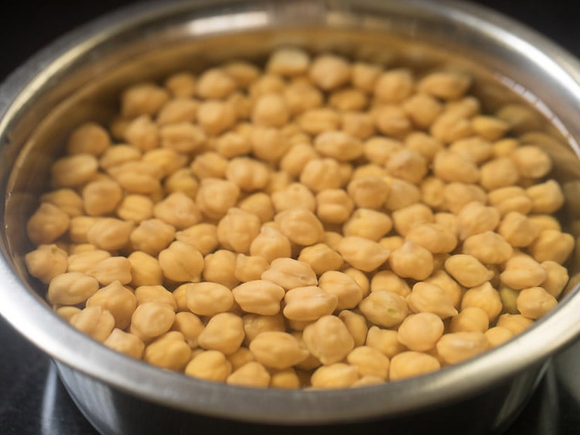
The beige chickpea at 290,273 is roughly 0.008 m across.
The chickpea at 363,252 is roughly 0.008 m across.
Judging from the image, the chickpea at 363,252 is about 0.014 m long.
